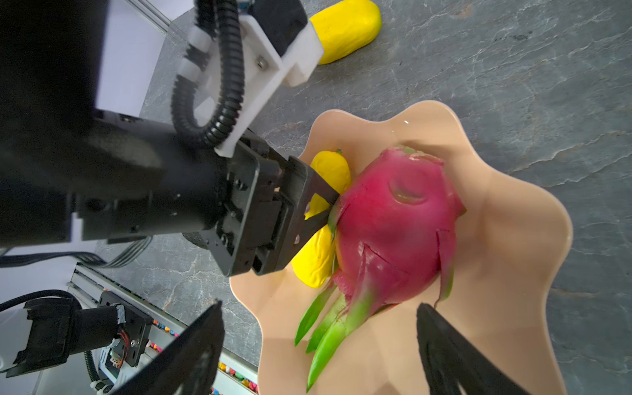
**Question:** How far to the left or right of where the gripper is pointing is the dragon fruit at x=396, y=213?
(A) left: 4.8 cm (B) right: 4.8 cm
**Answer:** (B)

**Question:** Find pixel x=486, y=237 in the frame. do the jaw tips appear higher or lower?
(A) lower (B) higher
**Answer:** (A)

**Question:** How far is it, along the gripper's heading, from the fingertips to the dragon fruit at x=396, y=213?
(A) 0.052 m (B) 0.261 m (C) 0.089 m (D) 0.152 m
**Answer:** (A)

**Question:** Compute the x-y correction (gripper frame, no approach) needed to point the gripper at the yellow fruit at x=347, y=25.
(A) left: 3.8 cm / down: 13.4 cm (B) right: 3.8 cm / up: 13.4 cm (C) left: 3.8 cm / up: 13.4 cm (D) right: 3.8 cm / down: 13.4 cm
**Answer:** (B)

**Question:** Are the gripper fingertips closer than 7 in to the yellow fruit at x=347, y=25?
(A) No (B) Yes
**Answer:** (A)

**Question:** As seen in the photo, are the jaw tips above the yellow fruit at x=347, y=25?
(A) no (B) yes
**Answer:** (A)

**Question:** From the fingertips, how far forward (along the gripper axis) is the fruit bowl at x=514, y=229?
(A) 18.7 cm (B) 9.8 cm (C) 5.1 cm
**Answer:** (C)

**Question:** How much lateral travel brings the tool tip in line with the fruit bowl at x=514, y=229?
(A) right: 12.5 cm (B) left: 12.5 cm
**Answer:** (A)

